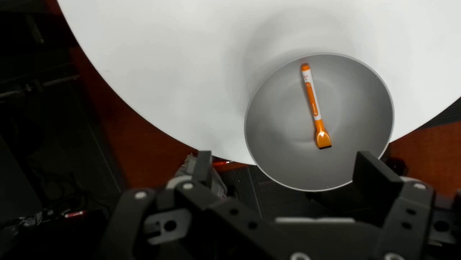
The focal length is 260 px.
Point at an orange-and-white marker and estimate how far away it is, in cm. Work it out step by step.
Pixel: (312, 101)
Edge pixels: (302, 64), (324, 148)
Apparent size = sqrt((324 - 302)^2 + (148 - 64)^2) = 87 px
Physical size: about 11.3 cm
Depth = focal length * physical size / apparent size = 260 * 11.3 / 87 = 33.8 cm
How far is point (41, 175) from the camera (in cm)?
128.0
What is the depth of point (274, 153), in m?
0.343
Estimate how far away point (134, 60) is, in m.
0.349
